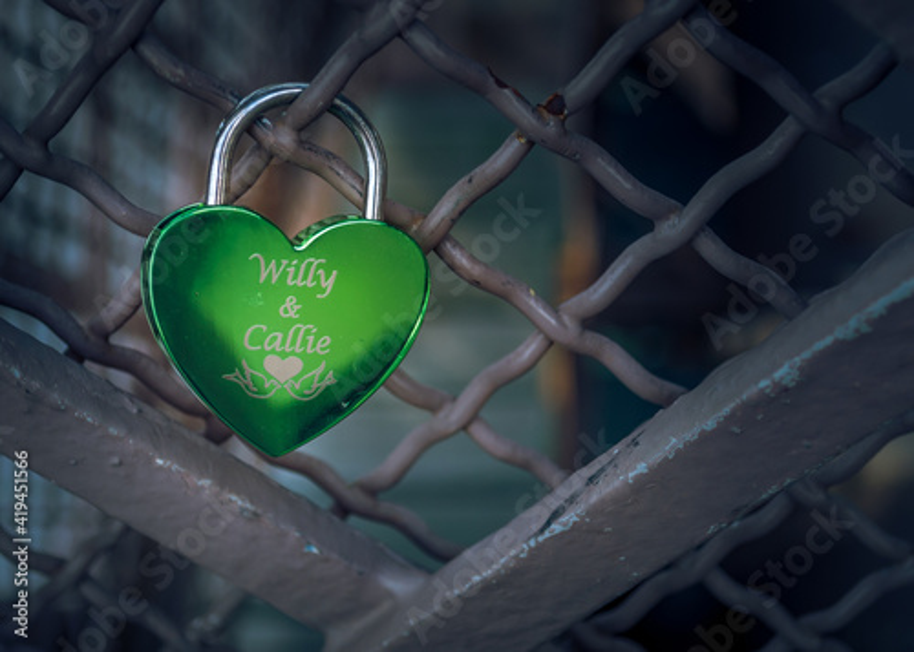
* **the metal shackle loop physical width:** 3.3 cm
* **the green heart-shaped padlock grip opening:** 5.5 cm
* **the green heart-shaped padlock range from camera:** 18.8 cm
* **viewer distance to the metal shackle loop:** 19.4 cm
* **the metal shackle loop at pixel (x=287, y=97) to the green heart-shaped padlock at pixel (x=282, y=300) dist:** 4.1 cm
